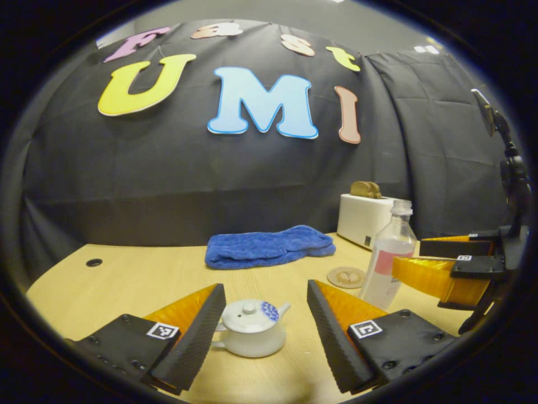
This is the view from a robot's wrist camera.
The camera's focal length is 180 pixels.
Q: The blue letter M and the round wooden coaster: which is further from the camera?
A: The blue letter M.
